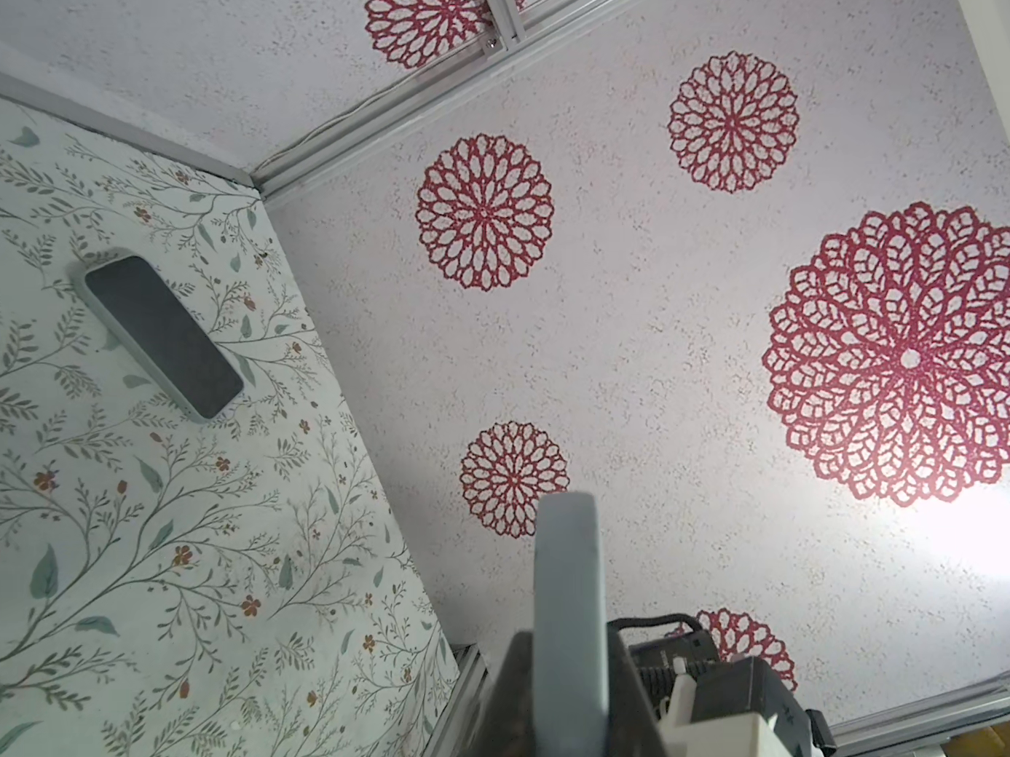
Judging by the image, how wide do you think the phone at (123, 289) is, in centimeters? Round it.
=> 7 cm
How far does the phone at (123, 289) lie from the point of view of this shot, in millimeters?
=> 423 mm
